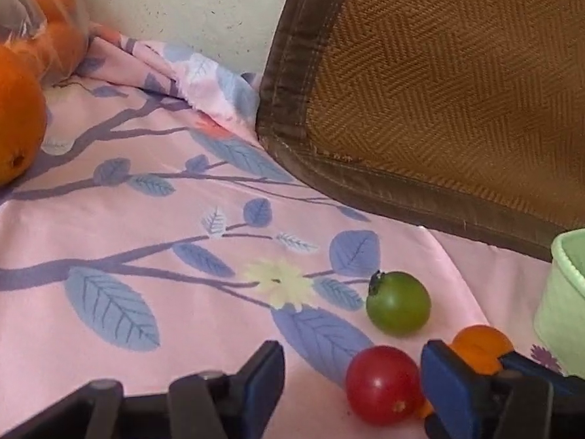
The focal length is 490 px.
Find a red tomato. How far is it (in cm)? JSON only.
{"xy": [382, 381], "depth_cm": 16.7}
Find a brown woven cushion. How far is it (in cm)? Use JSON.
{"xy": [502, 14], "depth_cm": 32.4}
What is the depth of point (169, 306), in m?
0.17
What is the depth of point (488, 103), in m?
0.37
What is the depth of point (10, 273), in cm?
14.4
